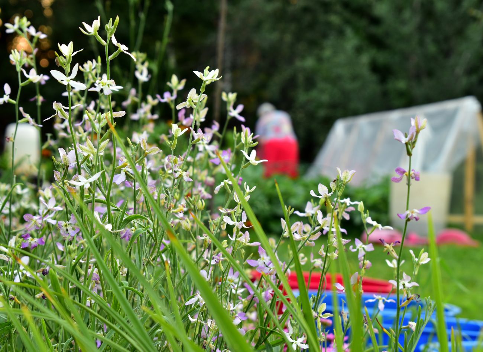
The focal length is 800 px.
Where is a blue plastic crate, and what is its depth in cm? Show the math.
Pixel: (429, 330)
Endpoints: (295, 295), (481, 332)
Size in the image = sqrt((481 - 295)^2 + (332 - 295)^2) = 190 px
True size: about 59.0 cm
Depth = focal length * true size / size in the image = 800 * 59.0 / 190 = 248.4 cm
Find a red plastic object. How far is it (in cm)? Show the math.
Pixel: (328, 285)
Endpoints: (251, 275), (391, 287)
Size in the image = sqrt((391 - 251)^2 + (287 - 275)^2) = 141 px
True size: about 48.1 cm
Depth = focal length * true size / size in the image = 800 * 48.1 / 141 = 272.9 cm
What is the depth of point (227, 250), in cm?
177.5
